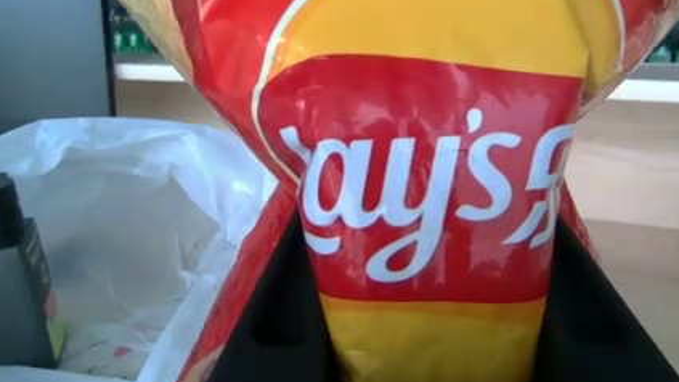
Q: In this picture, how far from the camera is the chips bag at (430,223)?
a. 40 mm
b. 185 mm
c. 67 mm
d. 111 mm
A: c
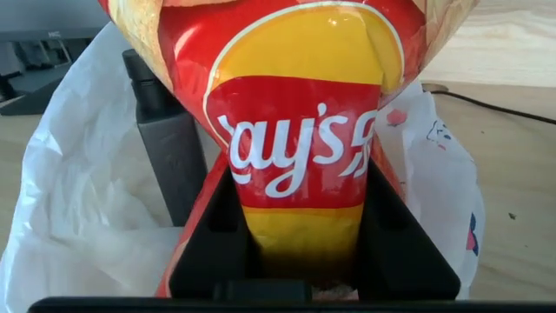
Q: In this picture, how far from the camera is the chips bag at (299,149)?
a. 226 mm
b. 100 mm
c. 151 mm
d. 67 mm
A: d
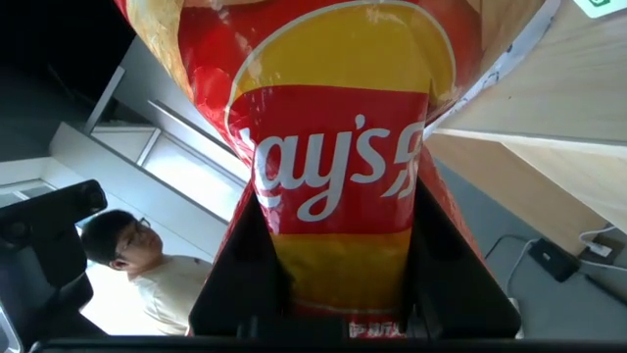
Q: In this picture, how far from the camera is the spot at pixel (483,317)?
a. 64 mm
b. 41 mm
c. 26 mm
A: a
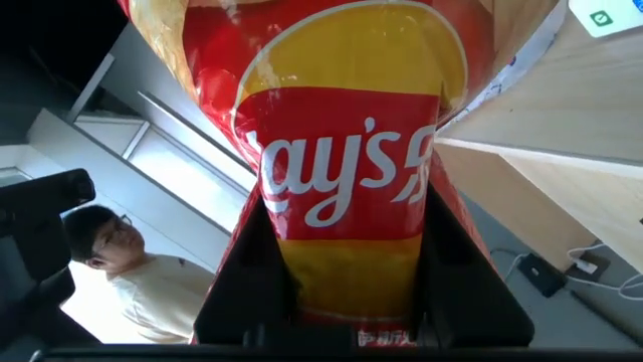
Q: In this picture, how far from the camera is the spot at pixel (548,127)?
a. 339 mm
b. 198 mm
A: a
